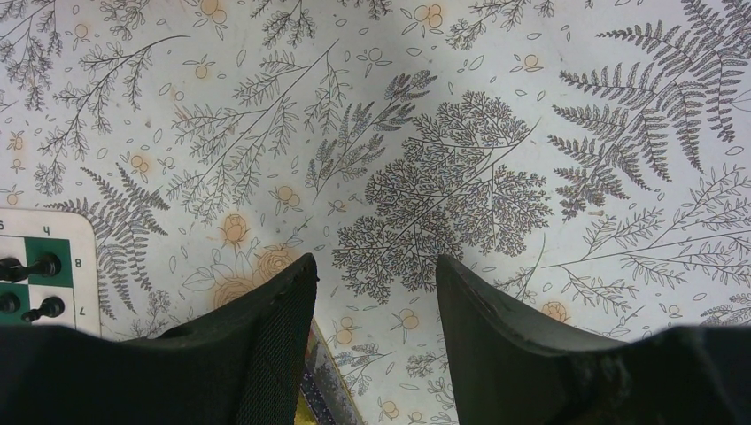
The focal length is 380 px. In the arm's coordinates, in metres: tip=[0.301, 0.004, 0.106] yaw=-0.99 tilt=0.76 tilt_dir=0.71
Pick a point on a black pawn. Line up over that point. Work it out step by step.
Black pawn: pixel (50, 309)
Spot straight below the gripper: (398, 225)
Offset right in the picture ~ -0.258 m
Offset up in the picture ~ -0.065 m
Picture right, in the arm's axes = (cos(yaw), sin(yaw)) = (cos(-0.99), sin(-0.99)) = (0.549, -0.836)
Picture up, in the arm's axes = (-sin(yaw), cos(yaw)) = (0.836, 0.549)
Move = offset right * picture right + offset up * picture up = -0.258 * (0.549, -0.836) + (-0.065) * (0.836, 0.549) = (-0.196, 0.180) m
Goal = tip + move = (0.301, 0.004) + (-0.196, 0.180) = (0.105, 0.184) m
Length of the move = sqrt((-0.196)**2 + 0.180**2) = 0.266 m
Lined up already (within 0.02 m)? 0.266 >= 0.02, so no
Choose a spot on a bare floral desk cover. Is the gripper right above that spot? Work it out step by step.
Bare floral desk cover: pixel (376, 133)
Spot straight below the gripper: (398, 225)
Offset right in the picture ~ -0.013 m
Offset up in the picture ~ 0.060 m
Picture right, in the arm's axes = (cos(yaw), sin(yaw)) = (cos(-0.99), sin(-0.99)) = (0.549, -0.836)
Picture up, in the arm's axes = (-sin(yaw), cos(yaw)) = (0.836, 0.549)
Move = offset right * picture right + offset up * picture up = -0.013 * (0.549, -0.836) + 0.060 * (0.836, 0.549) = (0.043, 0.044) m
Goal = tip + move = (0.301, 0.004) + (0.043, 0.044) = (0.344, 0.048) m
Length of the move = sqrt(0.043**2 + 0.044**2) = 0.062 m
Lined up (within 0.02 m)? 0.062 >= 0.02, so no
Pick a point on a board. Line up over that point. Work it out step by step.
Board: pixel (37, 232)
Spot straight below the gripper: (398, 225)
Offset right in the picture ~ -0.268 m
Offset up in the picture ~ -0.008 m
Picture right, in the arm's axes = (cos(yaw), sin(yaw)) = (cos(-0.99), sin(-0.99)) = (0.549, -0.836)
Picture up, in the arm's axes = (-sin(yaw), cos(yaw)) = (0.836, 0.549)
Move = offset right * picture right + offset up * picture up = -0.268 * (0.549, -0.836) + (-0.008) * (0.836, 0.549) = (-0.154, 0.220) m
Goal = tip + move = (0.301, 0.004) + (-0.154, 0.220) = (0.147, 0.224) m
Length of the move = sqrt((-0.154)**2 + 0.220**2) = 0.269 m
Lined up already (within 0.02 m)? 0.269 >= 0.02, so no
